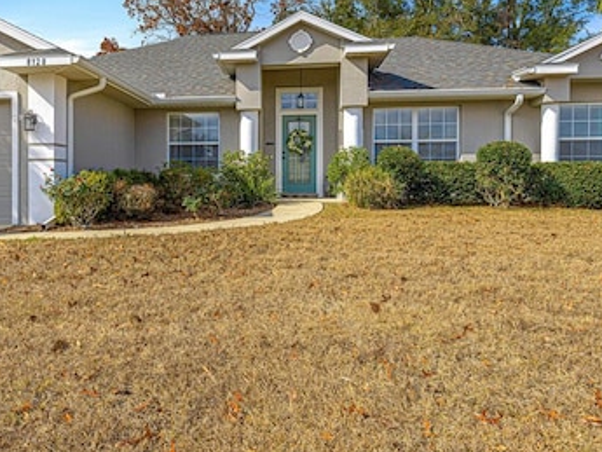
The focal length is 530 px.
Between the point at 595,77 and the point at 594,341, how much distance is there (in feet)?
37.8

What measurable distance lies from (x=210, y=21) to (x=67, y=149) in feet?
61.7

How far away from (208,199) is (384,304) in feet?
19.9

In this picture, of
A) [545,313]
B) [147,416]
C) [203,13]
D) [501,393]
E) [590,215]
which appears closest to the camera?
[147,416]

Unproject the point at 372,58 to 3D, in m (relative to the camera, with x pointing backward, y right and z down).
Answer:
(-12.90, 1.63, -4.03)

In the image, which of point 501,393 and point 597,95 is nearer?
point 501,393

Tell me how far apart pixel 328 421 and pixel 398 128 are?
1204 centimetres

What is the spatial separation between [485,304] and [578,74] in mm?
10826

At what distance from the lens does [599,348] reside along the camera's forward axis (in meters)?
4.02

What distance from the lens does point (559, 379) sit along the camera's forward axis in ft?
11.5

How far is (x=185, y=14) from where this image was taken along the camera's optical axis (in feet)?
84.3

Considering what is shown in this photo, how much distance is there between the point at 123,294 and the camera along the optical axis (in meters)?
4.69

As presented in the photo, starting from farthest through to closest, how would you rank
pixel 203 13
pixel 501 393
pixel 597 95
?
pixel 203 13 → pixel 597 95 → pixel 501 393

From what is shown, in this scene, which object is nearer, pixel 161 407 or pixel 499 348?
pixel 161 407

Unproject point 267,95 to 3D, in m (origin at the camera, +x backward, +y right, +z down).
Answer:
(-14.04, -0.93, -3.52)

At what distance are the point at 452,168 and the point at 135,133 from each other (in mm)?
7909

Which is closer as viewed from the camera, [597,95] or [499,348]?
[499,348]

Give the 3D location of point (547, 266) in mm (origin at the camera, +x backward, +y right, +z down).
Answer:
(-6352, 2542, 383)

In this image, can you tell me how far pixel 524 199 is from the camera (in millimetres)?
11982

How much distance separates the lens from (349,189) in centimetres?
1135

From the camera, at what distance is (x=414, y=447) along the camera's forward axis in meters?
2.68

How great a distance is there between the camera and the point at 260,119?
528 inches

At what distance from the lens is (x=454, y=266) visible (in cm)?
617
